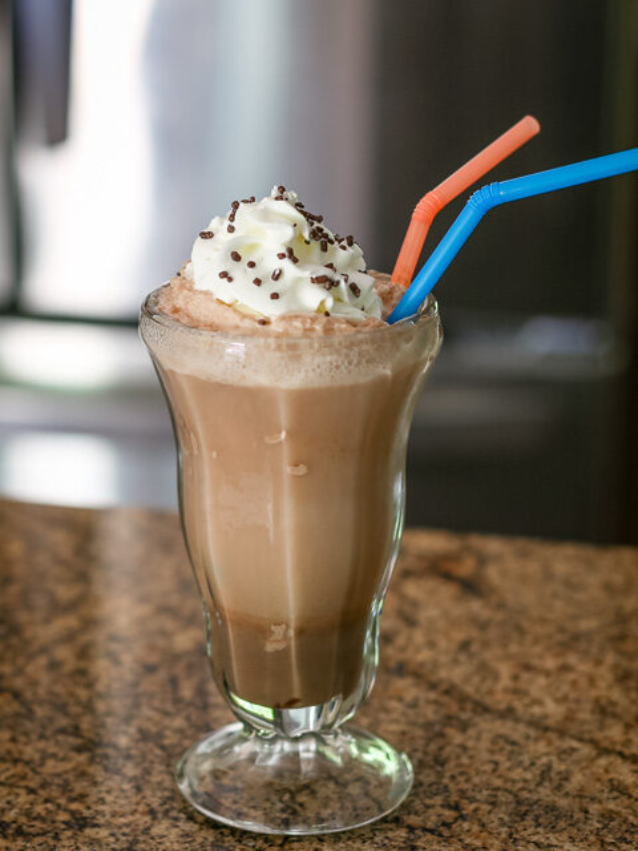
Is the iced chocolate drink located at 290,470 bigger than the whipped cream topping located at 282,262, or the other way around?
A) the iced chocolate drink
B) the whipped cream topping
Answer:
A) the iced chocolate drink
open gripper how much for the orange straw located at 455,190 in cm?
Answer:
0.7 centimetres
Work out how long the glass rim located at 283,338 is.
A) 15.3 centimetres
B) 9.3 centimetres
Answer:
B) 9.3 centimetres
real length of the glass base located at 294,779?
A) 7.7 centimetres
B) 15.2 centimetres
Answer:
A) 7.7 centimetres
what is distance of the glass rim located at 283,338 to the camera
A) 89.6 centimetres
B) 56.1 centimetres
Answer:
B) 56.1 centimetres
